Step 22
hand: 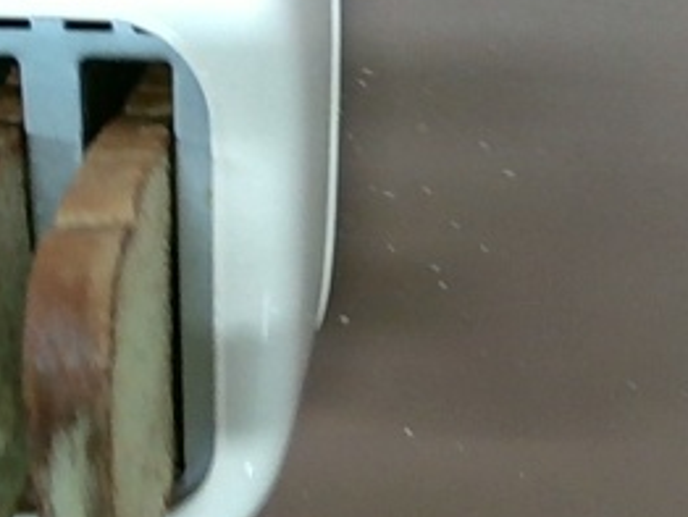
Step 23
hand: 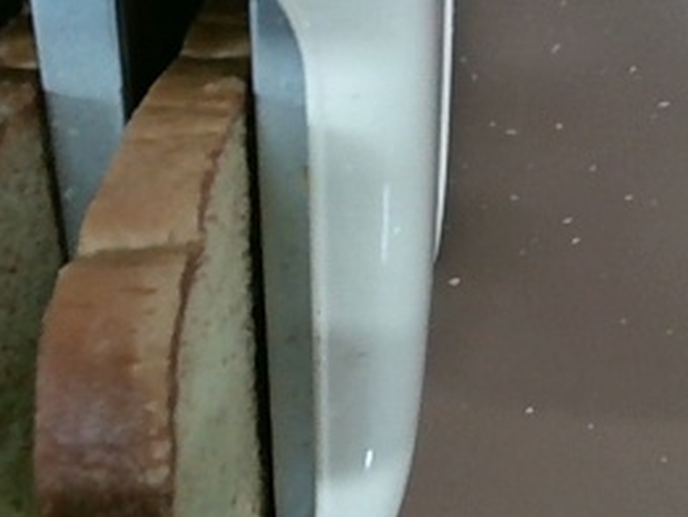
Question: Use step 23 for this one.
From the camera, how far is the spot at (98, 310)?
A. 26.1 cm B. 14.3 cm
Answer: B. 14.3 cm

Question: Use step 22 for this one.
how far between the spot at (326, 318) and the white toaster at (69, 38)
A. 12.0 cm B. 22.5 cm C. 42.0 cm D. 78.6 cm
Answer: B. 22.5 cm

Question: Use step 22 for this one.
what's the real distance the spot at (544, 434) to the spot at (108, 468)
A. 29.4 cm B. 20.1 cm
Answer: A. 29.4 cm

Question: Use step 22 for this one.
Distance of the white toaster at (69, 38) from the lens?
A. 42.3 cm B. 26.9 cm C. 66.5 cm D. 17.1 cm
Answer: B. 26.9 cm

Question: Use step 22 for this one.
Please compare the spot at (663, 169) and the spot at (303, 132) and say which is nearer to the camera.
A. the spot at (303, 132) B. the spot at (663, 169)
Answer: A. the spot at (303, 132)

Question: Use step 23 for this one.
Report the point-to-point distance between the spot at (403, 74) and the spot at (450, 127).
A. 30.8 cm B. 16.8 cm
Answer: B. 16.8 cm

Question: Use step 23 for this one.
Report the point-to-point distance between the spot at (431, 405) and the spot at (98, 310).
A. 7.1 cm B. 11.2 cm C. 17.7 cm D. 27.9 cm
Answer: D. 27.9 cm

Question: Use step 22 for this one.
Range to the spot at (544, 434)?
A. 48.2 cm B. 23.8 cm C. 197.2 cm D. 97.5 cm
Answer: A. 48.2 cm

